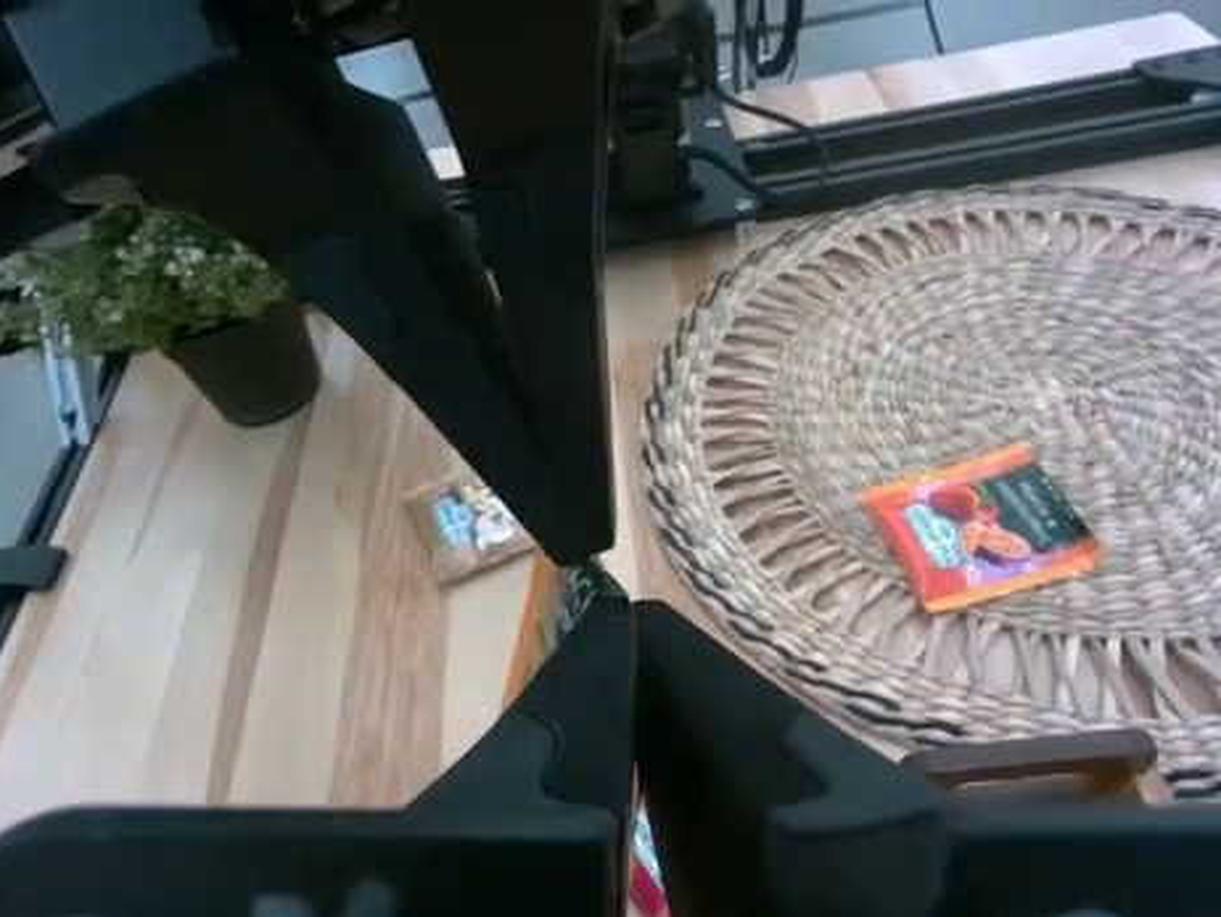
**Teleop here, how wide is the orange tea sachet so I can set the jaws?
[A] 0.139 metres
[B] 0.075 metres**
B

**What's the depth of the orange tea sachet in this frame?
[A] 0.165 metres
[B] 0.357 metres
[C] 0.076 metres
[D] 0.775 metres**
B

